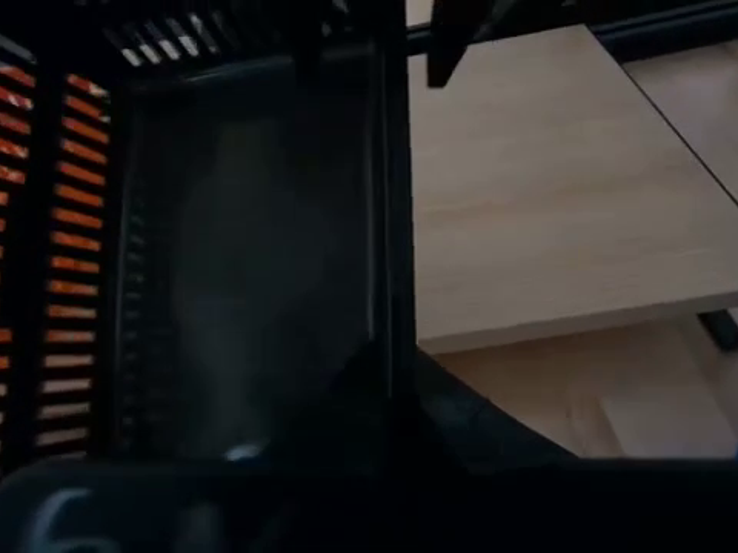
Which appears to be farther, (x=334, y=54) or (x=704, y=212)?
(x=704, y=212)

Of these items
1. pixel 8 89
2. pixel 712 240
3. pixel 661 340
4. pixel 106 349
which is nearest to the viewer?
pixel 8 89

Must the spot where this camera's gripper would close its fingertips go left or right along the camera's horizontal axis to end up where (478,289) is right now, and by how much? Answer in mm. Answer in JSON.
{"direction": "right", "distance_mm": 37}

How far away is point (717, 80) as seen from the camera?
1.084 feet

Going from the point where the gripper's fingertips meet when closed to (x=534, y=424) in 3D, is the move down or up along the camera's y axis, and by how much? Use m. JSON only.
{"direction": "down", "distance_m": 0.040}

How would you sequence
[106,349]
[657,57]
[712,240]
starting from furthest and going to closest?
[657,57] → [712,240] → [106,349]

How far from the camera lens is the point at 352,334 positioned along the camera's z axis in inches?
5.79

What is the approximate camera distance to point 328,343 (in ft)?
0.489

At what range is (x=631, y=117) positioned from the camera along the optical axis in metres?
0.241

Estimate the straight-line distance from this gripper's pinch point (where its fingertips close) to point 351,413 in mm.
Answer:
40

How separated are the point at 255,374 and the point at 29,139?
101 mm

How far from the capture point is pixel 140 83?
18.2 cm

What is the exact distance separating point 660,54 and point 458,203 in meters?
0.244

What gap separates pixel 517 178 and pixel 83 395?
19.2cm

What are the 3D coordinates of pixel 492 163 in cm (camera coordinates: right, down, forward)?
(5.7, -5.3, 23.4)

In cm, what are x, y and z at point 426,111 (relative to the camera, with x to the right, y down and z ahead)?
(3.0, -8.8, 26.6)

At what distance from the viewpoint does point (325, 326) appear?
0.150m

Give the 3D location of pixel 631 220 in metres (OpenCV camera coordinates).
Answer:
(0.105, -0.023, 0.204)

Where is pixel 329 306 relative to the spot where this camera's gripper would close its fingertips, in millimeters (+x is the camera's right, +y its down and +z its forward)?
(-17, -11, 41)

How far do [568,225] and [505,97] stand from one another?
0.094 meters

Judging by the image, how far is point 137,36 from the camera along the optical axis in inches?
6.45

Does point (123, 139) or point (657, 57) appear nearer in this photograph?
point (123, 139)

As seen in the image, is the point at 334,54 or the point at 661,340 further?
the point at 661,340

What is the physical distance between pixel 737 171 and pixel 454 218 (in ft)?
0.589

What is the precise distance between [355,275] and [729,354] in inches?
6.74

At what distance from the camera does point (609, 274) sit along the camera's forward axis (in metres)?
0.190

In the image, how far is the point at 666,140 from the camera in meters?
0.228
